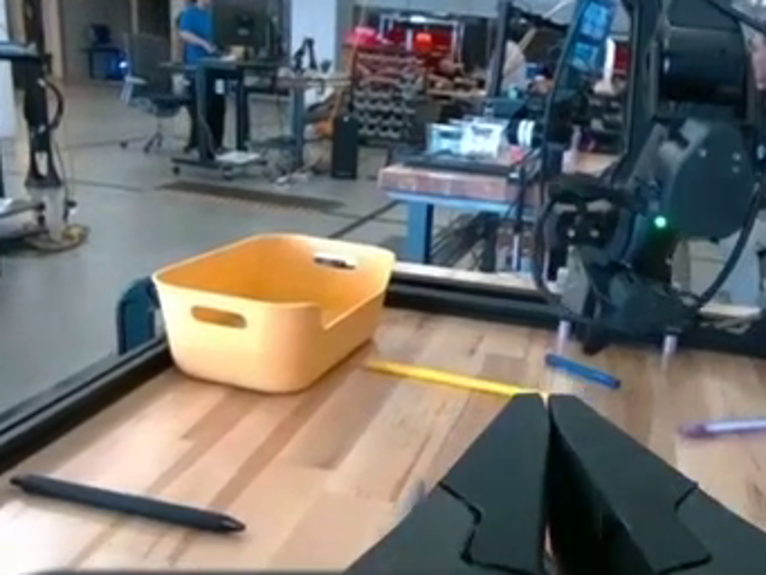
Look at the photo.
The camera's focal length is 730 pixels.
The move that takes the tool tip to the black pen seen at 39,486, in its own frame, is 27 centimeters left, 18 centimeters down and 26 centimeters forward.
